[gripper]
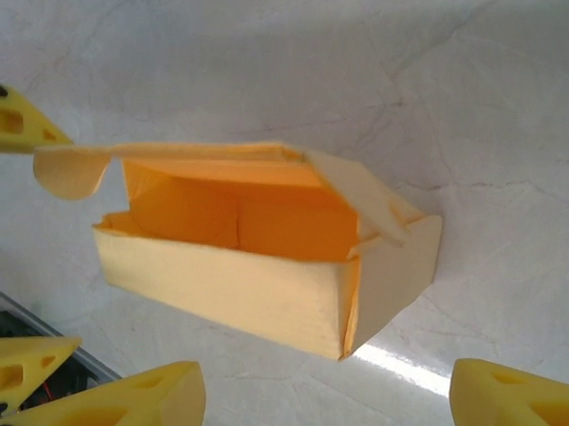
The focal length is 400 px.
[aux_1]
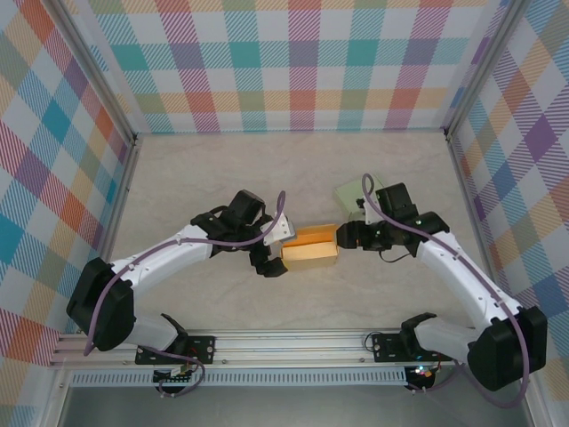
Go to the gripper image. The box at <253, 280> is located 6.9 centimetres from the end effector's fingertips.
